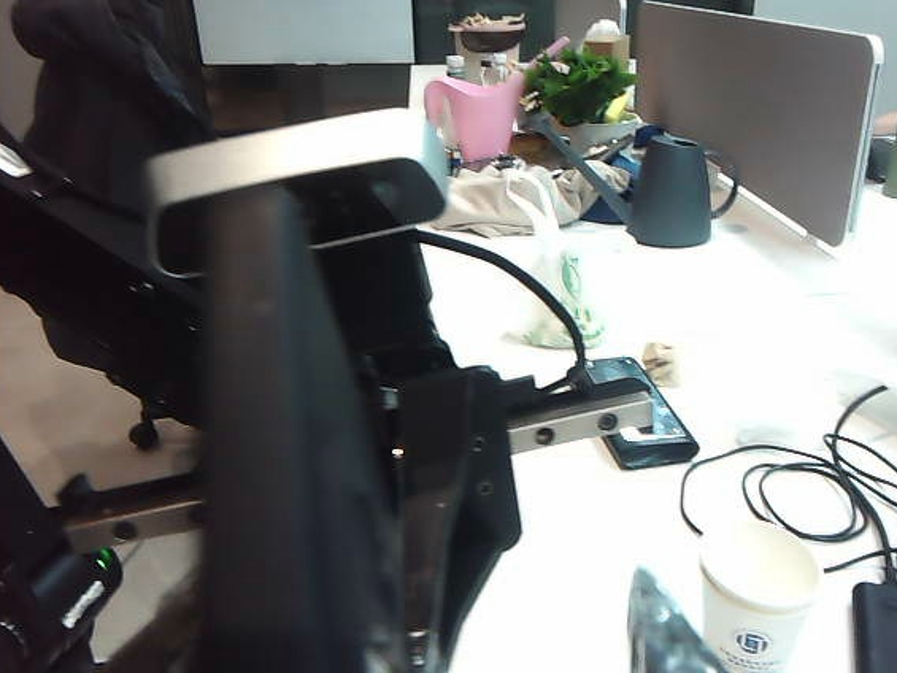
By how much, and which way, is the paper cup @ (754,594) off to the side of the gripper?
[A] 6.2 in right
[B] 6.2 in left
Answer: A
How far does the camera sit from the paper cup @ (754,594)?
[A] 17.2 in
[B] 12.3 in
Answer: A
